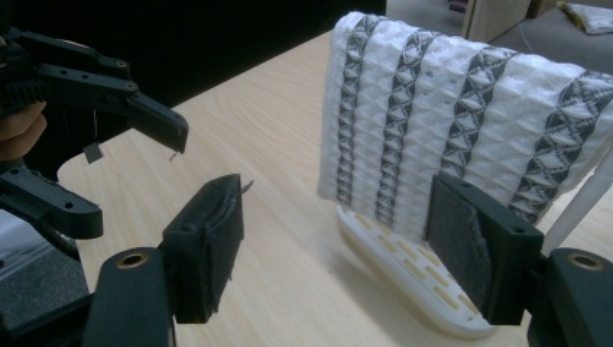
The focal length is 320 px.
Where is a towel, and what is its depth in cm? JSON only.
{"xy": [456, 106], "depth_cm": 14.2}
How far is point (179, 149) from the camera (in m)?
0.207
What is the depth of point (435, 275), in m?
0.256
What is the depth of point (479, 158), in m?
0.145
